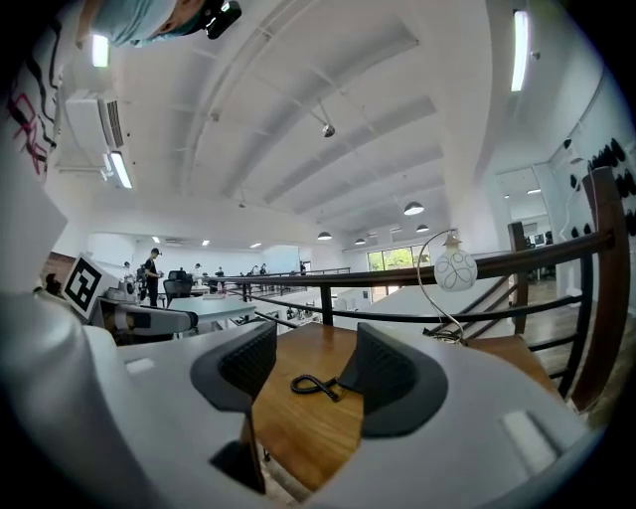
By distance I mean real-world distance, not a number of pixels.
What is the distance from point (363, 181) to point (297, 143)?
2.363 meters

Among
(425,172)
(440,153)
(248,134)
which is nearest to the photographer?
(248,134)

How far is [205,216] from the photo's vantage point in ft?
12.939

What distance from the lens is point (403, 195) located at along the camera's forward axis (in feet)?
15.286

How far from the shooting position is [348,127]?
2.533 meters

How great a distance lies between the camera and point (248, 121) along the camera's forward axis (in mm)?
2093

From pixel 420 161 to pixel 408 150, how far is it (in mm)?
598

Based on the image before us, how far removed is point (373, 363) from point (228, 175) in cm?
461.7

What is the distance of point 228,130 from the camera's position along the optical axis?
2142mm

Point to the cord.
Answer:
(316,384)

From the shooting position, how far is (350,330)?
726 millimetres

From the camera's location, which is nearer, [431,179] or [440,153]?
[440,153]

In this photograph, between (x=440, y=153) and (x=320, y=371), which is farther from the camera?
(x=440, y=153)

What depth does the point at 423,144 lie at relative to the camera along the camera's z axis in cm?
272.0

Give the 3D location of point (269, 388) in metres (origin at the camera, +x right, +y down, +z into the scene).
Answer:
(-0.133, 0.392, 0.334)

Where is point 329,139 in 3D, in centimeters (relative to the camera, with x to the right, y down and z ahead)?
(29.2, -246.8, 287.3)

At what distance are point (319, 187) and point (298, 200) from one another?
97.7 cm

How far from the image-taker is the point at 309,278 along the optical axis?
41.19 inches
